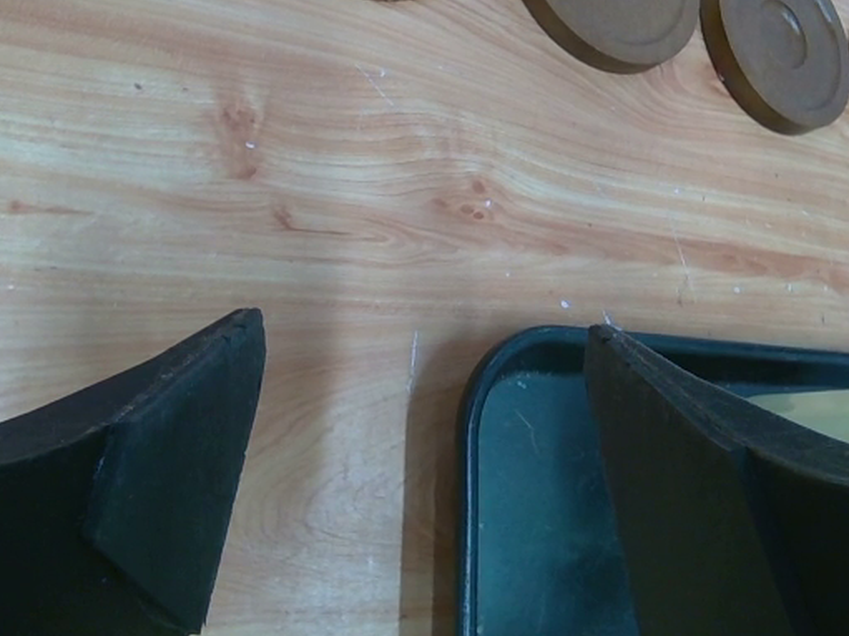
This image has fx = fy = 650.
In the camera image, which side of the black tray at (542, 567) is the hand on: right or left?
left

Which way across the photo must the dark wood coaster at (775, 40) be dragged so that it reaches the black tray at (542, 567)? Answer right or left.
left

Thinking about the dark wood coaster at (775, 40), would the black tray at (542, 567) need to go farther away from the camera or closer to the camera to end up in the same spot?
farther

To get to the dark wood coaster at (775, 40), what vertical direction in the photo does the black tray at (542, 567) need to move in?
up

